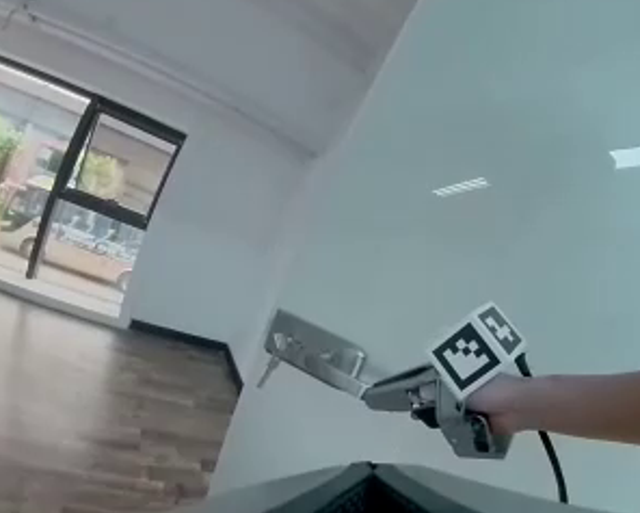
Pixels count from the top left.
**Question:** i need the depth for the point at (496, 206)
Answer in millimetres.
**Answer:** 757

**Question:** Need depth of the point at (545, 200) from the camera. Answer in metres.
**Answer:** 0.670

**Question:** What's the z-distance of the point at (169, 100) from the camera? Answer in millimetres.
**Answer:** 2707

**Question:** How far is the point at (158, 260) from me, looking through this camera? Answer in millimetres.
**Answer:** 2935

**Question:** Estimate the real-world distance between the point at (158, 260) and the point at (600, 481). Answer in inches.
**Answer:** 128.5

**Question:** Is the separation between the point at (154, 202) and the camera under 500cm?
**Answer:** yep

